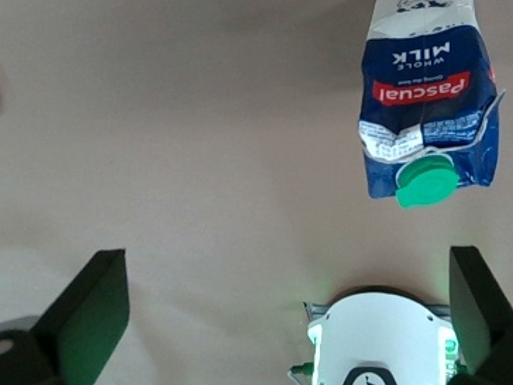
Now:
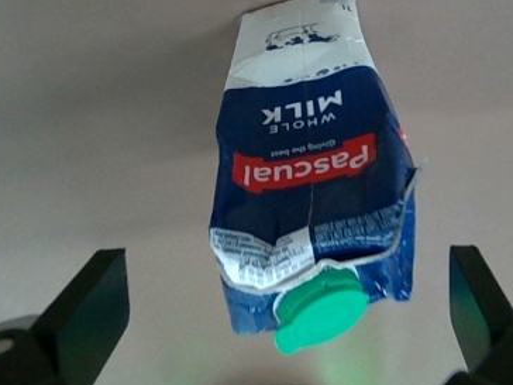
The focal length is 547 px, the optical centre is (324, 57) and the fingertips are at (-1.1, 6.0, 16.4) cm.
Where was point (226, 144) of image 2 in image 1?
[368, 75]
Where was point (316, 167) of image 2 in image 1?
[428, 91]
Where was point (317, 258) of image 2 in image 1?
[425, 145]
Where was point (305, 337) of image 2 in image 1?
[416, 198]
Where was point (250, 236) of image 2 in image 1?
[383, 127]
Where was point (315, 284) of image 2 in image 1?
[423, 162]
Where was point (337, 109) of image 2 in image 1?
[446, 55]
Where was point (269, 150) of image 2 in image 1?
[397, 80]
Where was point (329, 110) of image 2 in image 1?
[440, 55]
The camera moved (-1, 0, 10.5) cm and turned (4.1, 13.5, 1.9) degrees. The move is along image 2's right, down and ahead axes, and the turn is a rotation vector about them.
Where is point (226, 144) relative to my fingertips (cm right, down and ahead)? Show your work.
Match in image 1: (368, 75)
Lens distortion: small
With the camera's turn undone = (368, 75) rotated by (-4.1, -13.5, -1.9) degrees = (239, 116)
Disparity in y = 116 - 144 = -28 px
Pixels from centre = 116 - 57 = 59 px
Depth = (focal length · move down - pixels from centre · move ahead) / disparity = (547 · 0 - 59 · 10.5) / (-28) = (0 - 619.5) / (-28) = -619.5 / (-28) = 22.1 cm
Right of the camera = (x - centre x) · depth / focal length = (226 - 324) · 22.1 / 547 = -4.0 cm
Down from the camera = (y - centre y) · depth / focal length = (144 - 57) · 22.1 / 547 = 3.5 cm
From the fingertips = (right, down, depth) - fingertips = (-4.0, 3.5, 22.1) - (-1.1, 6.0, 16.4) = (-2.9, -2.5, 5.7) cm
Between the fingers? no
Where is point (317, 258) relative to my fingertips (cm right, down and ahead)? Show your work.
Match in image 1: (425, 145)
Lens distortion: small
With the camera's turn undone = (425, 145) rotated by (-4.1, -13.5, -1.9) degrees = (299, 183)
Disparity in y = 183 - 258 = -75 px
Pixels from centre = 183 - 57 = 126 px
Depth = (focal length · move down - pixels from centre · move ahead) / disparity = (547 · 0 - 126 · 10.5) / (-75) = (0 - 1323) / (-75) = -1323 / (-75) = 17.6 cm
Right of the camera = (x - centre x) · depth / focal length = (317 - 324) · 17.6 / 547 = -0.2 cm
Down from the camera = (y - centre y) · depth / focal length = (258 - 57) · 17.6 / 547 = 6.5 cm
From the fingertips = (right, down, depth) - fingertips = (-0.2, 6.5, 17.6) - (-1.1, 6.0, 16.4) = (0.9, 0.5, 1.2) cm
Between the fingers? maybe
